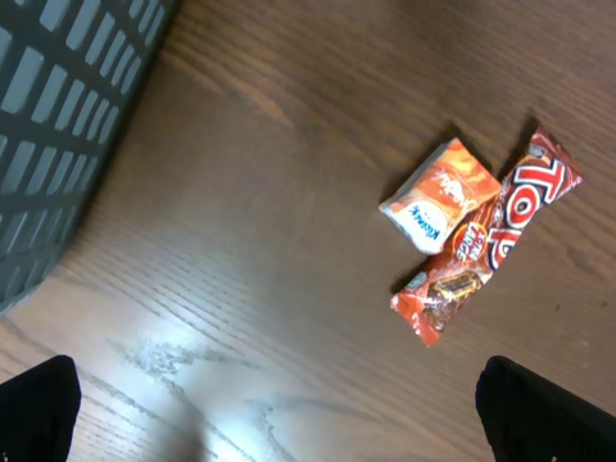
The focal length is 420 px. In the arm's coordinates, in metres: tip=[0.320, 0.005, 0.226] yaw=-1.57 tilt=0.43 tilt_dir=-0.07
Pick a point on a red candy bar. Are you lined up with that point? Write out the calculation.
Red candy bar: pixel (493, 238)
Where the gripper would land: (264, 265)
Gap right in the image ≈ 0.169 m
Gap up in the image ≈ 0.025 m
Image right, in the arm's axes = (cos(yaw), sin(yaw)) = (cos(-1.57), sin(-1.57)) = (0.001, -1.000)
Image up, in the arm's axes = (-sin(yaw), cos(yaw)) = (1.000, 0.001)
Move = gap right × image right + gap up × image up = 0.169 × (0.001, -1.000) + 0.025 × (1.000, 0.001) = (0.025, -0.169) m
Target = tip + move = (0.320, 0.005) + (0.025, -0.169) = (0.345, -0.164) m
Distance to move = √(0.025² + (-0.169)²) = 0.171 m
Lined up (within 0.02 m)? 0.171 ≥ 0.02, so no
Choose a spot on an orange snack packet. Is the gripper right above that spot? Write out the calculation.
Orange snack packet: pixel (442, 193)
Where the gripper would land: (264, 265)
Gap right in the image ≈ 0.127 m
Gap up in the image ≈ 0.057 m
Image right, in the arm's axes = (cos(yaw), sin(yaw)) = (cos(-1.57), sin(-1.57)) = (0.001, -1.000)
Image up, in the arm's axes = (-sin(yaw), cos(yaw)) = (1.000, 0.001)
Move = gap right × image right + gap up × image up = 0.127 × (0.001, -1.000) + 0.057 × (1.000, 0.001) = (0.057, -0.127) m
Target = tip + move = (0.320, 0.005) + (0.057, -0.127) = (0.377, -0.122) m
Distance to move = √(0.057² + (-0.127)²) = 0.139 m
Lined up (within 0.02 m)? 0.139 ≥ 0.02, so no
